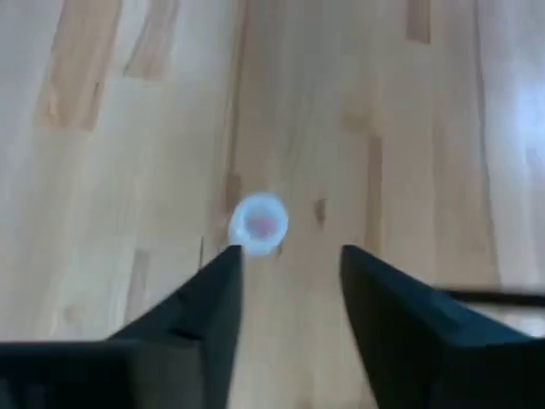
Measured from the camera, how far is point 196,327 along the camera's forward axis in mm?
62

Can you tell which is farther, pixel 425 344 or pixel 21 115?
pixel 21 115

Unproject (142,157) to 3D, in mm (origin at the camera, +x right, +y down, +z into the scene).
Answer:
(-93, -34, 262)

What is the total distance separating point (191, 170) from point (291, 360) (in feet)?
0.489

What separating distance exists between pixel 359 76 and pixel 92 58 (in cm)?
20.8

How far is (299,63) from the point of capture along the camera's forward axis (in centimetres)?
29.8

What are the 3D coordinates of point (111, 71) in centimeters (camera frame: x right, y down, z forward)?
(-12.0, -9.9, 27.2)

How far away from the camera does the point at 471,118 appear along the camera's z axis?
314 millimetres

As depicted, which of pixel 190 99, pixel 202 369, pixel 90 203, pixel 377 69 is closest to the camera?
pixel 202 369

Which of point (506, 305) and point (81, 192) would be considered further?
point (506, 305)

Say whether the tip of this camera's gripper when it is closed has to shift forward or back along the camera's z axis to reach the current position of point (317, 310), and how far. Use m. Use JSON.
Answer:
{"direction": "forward", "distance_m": 0.152}

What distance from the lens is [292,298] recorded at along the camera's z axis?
0.260 metres

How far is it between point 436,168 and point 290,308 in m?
0.162

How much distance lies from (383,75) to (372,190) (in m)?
0.100

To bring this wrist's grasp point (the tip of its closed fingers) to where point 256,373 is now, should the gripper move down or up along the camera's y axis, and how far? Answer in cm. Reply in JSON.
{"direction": "down", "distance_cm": 9.4}

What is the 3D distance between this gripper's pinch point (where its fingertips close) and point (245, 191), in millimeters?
165

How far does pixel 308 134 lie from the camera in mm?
287

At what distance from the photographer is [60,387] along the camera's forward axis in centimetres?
3.5

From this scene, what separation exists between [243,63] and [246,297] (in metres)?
0.178

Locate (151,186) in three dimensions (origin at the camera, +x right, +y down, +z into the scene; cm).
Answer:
(-8.5, -1.2, 26.0)

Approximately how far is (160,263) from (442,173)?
0.227 m

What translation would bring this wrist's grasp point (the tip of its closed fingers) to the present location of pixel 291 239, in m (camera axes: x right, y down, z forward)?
(0.005, 0.007, 0.159)

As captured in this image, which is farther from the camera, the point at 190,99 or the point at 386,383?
the point at 190,99

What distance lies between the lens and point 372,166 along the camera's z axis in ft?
0.952

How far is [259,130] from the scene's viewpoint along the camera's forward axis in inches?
11.07

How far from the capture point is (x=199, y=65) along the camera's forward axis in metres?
0.284

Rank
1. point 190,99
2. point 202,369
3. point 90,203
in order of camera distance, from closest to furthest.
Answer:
1. point 202,369
2. point 90,203
3. point 190,99
